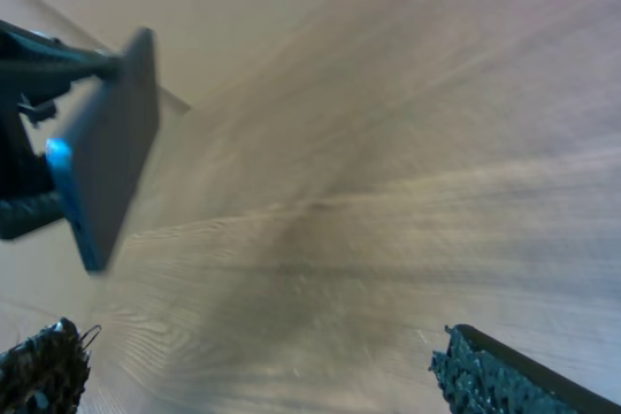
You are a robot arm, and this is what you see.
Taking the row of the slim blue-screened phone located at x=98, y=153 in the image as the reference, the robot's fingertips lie below it.
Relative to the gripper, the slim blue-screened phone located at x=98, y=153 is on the left.
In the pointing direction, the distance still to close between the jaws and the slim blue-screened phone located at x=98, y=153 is 0.08 metres.
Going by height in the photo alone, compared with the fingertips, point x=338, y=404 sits lower.
